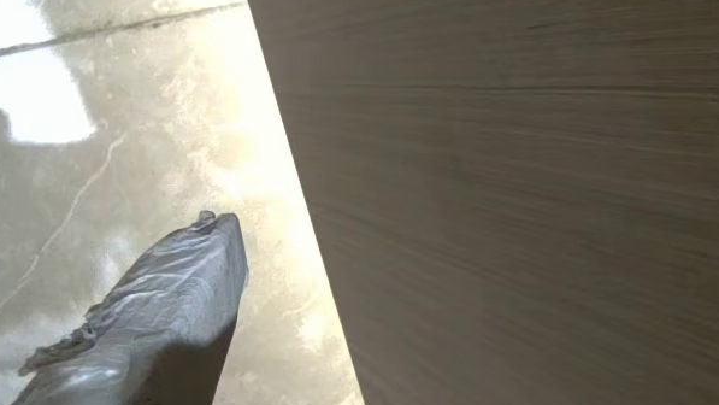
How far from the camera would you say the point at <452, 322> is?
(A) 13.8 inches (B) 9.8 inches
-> (B) 9.8 inches
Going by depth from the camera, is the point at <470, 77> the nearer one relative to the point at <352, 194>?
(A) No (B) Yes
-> (B) Yes
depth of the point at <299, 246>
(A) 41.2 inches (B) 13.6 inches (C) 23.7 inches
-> (C) 23.7 inches
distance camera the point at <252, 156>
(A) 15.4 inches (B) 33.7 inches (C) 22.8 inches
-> (C) 22.8 inches
